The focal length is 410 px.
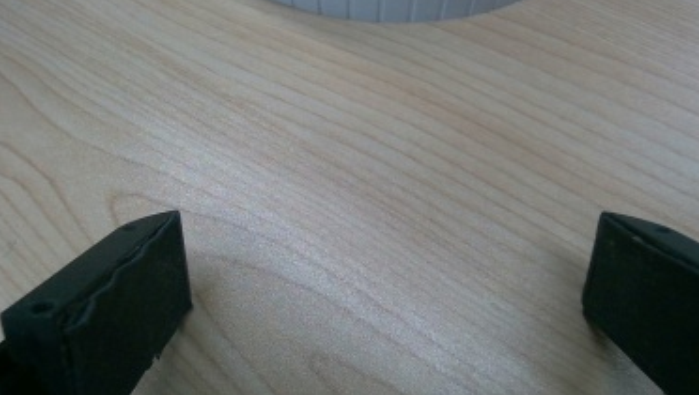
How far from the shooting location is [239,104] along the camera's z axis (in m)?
0.122

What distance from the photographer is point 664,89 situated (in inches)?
4.89

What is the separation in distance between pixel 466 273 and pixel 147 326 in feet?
0.226

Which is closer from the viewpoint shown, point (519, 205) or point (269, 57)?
point (519, 205)

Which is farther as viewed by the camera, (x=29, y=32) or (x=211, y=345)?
(x=29, y=32)

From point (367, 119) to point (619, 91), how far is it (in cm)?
7.8

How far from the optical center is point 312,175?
11.1 cm

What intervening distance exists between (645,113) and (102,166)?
157 mm

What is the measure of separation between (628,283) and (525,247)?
0.030 meters

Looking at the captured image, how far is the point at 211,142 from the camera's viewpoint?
0.116 meters

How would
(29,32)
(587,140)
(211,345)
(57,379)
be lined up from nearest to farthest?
(57,379)
(211,345)
(587,140)
(29,32)

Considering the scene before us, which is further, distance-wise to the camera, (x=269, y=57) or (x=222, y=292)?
(x=269, y=57)

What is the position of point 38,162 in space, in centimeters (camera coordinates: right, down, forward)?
(-8.7, -1.0, 11.3)

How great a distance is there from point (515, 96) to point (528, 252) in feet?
0.163

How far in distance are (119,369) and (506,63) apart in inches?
5.07

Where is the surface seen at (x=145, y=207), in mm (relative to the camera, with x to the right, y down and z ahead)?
(-53, 3, 107)

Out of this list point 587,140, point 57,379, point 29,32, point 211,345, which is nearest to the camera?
point 57,379

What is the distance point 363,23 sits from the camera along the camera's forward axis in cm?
13.8

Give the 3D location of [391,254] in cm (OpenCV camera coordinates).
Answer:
(1.0, 1.4, 10.0)

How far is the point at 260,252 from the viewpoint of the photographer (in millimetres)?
101

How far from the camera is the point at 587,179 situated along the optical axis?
0.110m

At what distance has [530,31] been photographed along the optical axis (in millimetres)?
136

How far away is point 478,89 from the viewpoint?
12.4cm
